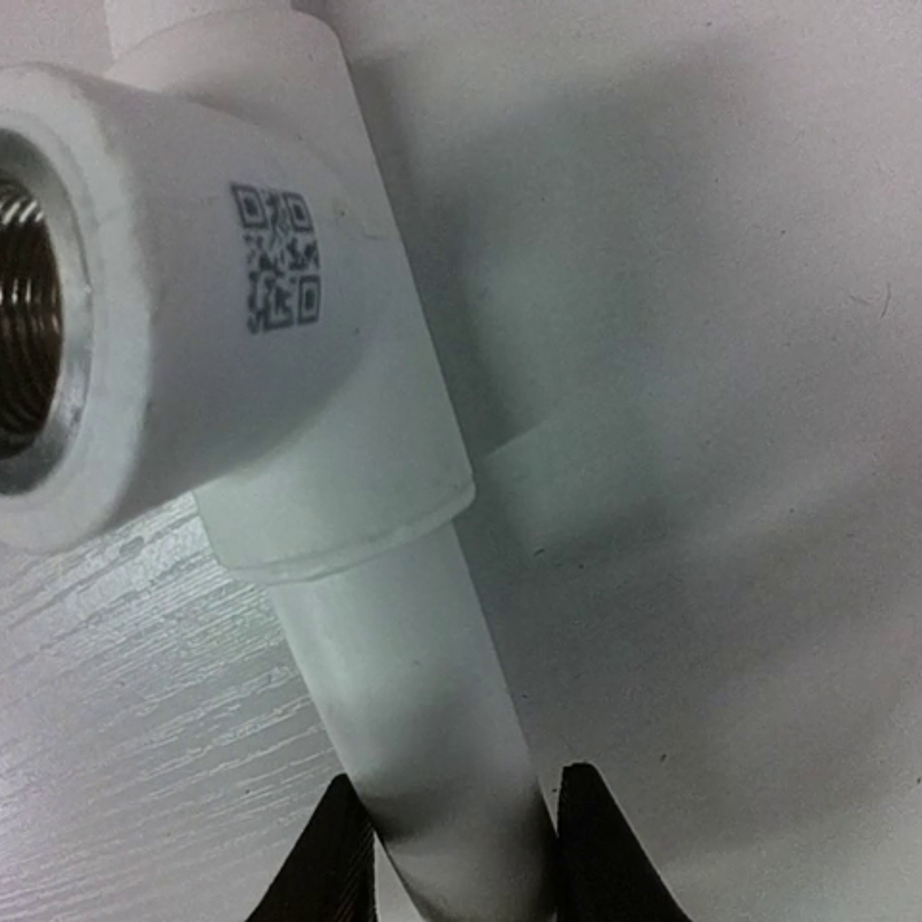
**Question:** Check the wrist cam and decide if the hand goes up or down to aim at the white pipe at (388,634).
**Answer:** up

**Question:** Must the jaws be moved left so they line up with the small printed code label? Answer yes or no.
**Answer:** yes

**Question:** How far do I need to slide sideways to line up with the white pipe at (388,634)? In centimetres, please. Round it. Don't use digits.
**Answer:** one centimetre left

**Question:** Vertical offset of the small printed code label w.r.t. gripper axis, gripper frame. In centimetres, please. Round it. Don't use digits.
**Answer:** eight centimetres up

